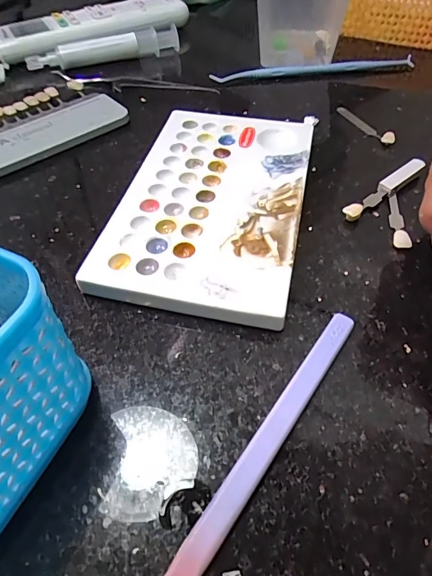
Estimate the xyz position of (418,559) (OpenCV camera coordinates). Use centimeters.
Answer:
(6.1, 8.2, 12.3)

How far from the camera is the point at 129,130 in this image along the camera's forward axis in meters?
0.287

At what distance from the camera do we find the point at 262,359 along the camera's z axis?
16.8 centimetres

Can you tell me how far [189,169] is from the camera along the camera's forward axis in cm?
23.7

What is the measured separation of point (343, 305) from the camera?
0.185 m

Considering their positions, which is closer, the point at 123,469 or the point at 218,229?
the point at 123,469

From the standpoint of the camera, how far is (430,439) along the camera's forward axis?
146 mm

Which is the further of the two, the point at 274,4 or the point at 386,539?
the point at 274,4

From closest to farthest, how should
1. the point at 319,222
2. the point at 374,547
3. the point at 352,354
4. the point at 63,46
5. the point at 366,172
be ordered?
the point at 374,547, the point at 352,354, the point at 319,222, the point at 366,172, the point at 63,46

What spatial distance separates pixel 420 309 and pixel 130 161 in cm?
18.8

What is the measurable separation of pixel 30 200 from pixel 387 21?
34.4 centimetres

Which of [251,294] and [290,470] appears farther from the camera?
[251,294]

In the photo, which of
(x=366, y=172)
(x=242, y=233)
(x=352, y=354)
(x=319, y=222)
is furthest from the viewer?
(x=366, y=172)

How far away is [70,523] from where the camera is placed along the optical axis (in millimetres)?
131

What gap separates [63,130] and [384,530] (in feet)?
0.907

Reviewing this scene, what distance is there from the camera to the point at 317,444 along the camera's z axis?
14.6 cm

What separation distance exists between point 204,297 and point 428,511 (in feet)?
0.356

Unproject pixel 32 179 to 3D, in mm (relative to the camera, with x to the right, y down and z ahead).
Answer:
(-112, -66, 250)

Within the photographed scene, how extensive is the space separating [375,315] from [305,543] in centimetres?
9.6

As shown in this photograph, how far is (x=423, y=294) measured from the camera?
188 mm

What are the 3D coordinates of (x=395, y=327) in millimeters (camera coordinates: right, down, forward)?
(77, 17, 177)

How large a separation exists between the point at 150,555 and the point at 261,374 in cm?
7.2

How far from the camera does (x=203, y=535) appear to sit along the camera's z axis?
12.7 cm
